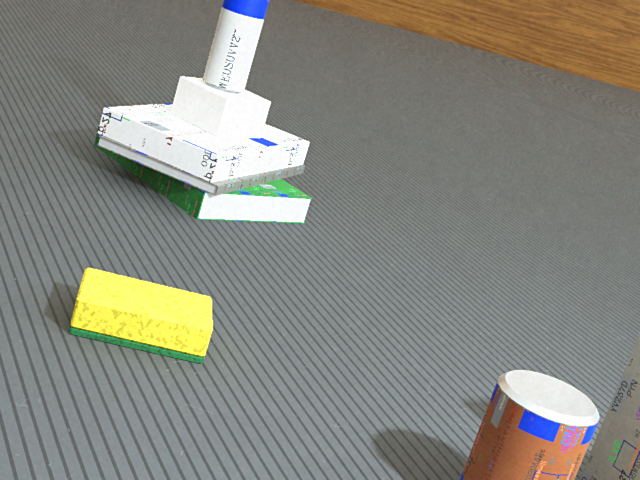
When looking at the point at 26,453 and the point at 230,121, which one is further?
the point at 230,121

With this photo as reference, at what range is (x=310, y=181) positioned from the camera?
159.4cm

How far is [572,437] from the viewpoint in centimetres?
74.2

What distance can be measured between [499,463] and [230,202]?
616mm

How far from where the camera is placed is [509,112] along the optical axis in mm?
2941

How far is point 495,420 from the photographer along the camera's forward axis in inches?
29.94

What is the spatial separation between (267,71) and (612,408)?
167.3cm

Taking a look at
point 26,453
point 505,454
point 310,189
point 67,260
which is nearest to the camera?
point 26,453

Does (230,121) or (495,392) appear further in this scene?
(230,121)

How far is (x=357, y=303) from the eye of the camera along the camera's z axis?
3.810 ft

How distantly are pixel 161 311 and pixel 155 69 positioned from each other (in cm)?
121.5

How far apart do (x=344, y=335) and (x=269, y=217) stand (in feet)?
1.03

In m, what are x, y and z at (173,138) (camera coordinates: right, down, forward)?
(-0.169, -0.117, 1.269)

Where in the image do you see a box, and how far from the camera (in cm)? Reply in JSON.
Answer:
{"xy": [199, 144], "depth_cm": 127.1}

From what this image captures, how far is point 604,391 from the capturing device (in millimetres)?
1132

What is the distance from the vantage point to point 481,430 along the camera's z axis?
2.550ft

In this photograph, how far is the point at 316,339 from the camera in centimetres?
103.3

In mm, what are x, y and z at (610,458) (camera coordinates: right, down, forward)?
(221, 166, 836)
